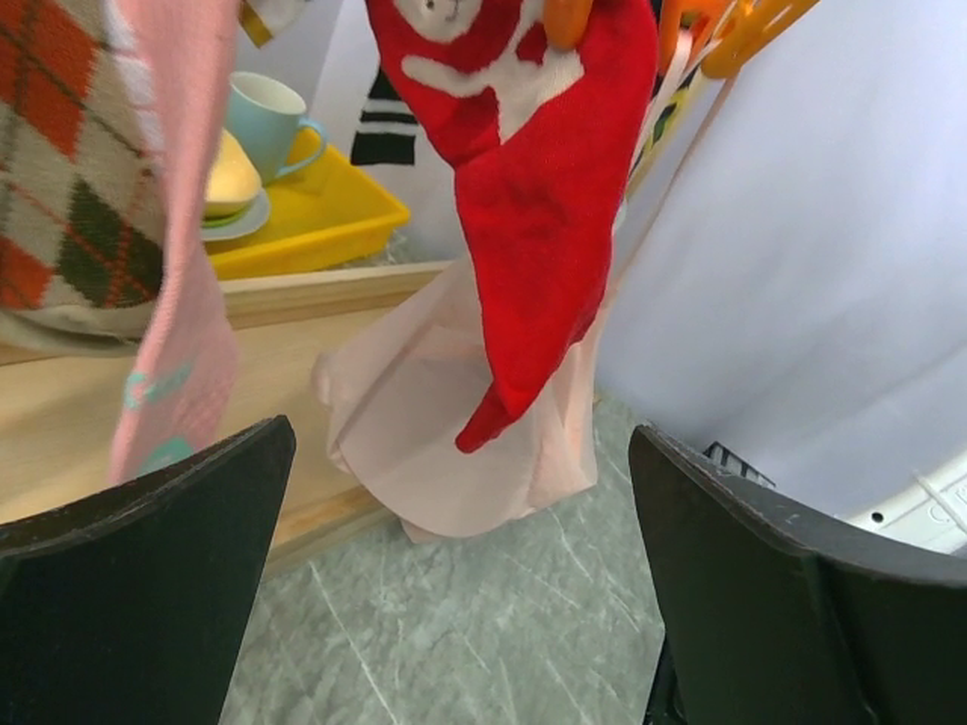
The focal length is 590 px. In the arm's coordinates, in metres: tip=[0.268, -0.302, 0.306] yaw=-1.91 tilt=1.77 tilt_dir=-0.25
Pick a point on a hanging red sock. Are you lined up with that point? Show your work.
Hanging red sock: at (528, 197)
Where the gripper would land, going straight down: below the image
Error right in the image ≈ 0.000 m
Error up in the image ≈ 0.059 m
Image right, in the arm's axes = (cos(yaw), sin(yaw)) = (cos(-1.91), sin(-1.91)) = (-0.333, -0.943)
Image up, in the arm's axes = (-sin(yaw), cos(yaw)) = (0.943, -0.333)
Move = error right × image right + error up × image up = 0.000 × (-0.333, -0.943) + 0.059 × (0.943, -0.333) = (0.056, -0.020) m
Goal = tip + move = (0.268, -0.302) + (0.056, -0.020) = (0.324, -0.322) m
Length of the move = √(0.056² + (-0.020)²) = 0.059 m
Lined up (within 0.02 m)? 0.059 ≥ 0.02, so no
